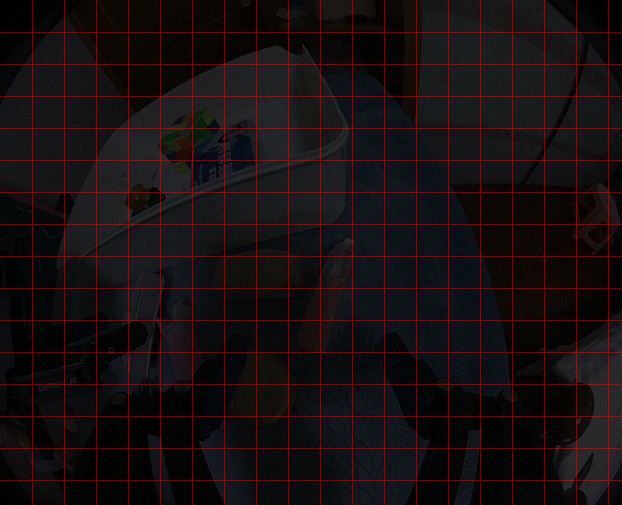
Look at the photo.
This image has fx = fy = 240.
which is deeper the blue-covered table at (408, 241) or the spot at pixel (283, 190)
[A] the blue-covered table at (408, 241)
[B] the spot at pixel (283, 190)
[A] the blue-covered table at (408, 241)
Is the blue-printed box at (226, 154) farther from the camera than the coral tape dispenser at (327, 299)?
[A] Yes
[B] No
[A] Yes
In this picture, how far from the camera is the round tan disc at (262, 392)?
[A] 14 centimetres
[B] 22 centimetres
[A] 14 centimetres
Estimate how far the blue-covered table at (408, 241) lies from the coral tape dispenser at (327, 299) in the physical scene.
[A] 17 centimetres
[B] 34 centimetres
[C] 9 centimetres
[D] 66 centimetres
[C] 9 centimetres
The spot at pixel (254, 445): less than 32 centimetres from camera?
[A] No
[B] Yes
[B] Yes
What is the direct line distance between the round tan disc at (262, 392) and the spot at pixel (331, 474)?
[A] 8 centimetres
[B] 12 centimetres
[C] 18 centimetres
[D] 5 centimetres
[A] 8 centimetres
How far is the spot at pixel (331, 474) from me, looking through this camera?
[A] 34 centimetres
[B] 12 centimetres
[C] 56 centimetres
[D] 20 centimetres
[B] 12 centimetres
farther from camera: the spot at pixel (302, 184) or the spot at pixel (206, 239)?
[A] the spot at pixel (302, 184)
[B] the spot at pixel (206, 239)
[B] the spot at pixel (206, 239)
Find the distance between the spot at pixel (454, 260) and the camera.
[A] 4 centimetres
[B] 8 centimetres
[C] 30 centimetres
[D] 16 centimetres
[D] 16 centimetres
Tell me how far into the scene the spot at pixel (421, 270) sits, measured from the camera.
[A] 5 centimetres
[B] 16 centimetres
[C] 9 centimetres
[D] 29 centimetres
[B] 16 centimetres
